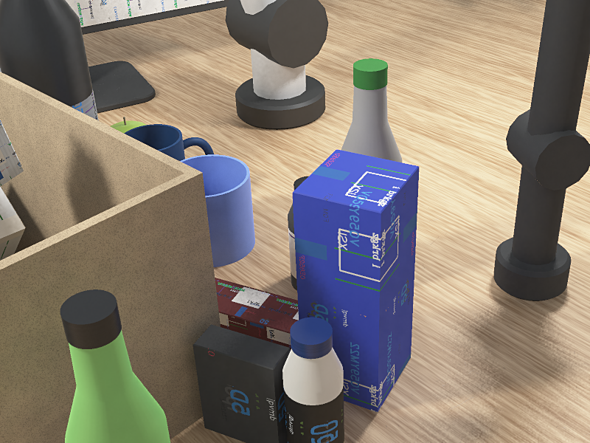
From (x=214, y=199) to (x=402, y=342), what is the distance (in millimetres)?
246

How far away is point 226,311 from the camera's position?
0.742 m

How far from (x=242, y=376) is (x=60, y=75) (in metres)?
0.392

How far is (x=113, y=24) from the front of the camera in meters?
1.235

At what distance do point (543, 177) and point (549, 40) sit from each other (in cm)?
11.9

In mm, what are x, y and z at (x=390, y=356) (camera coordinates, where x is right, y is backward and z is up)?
(79, -674, -111)

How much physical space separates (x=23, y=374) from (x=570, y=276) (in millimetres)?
541

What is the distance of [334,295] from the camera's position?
2.081 ft

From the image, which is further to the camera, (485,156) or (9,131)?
(485,156)

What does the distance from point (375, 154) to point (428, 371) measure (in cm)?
19.6

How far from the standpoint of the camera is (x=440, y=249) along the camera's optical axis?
0.874m

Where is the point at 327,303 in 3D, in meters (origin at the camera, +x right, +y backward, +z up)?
(0.026, -0.642, -0.065)

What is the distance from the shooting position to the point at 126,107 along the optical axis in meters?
1.219

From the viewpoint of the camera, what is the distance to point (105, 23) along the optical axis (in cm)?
122.8

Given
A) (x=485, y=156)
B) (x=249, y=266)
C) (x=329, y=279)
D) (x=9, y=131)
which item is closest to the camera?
(x=329, y=279)

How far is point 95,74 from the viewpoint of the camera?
130.6 centimetres

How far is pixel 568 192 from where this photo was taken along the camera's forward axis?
3.152 feet

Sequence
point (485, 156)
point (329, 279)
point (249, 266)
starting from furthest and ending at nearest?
point (485, 156), point (249, 266), point (329, 279)

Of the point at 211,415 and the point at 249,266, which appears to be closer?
the point at 211,415

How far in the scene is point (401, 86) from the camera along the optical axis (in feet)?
4.069

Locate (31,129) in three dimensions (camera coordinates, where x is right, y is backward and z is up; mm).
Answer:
(-239, -743, 83)

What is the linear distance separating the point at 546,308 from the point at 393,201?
0.897 ft
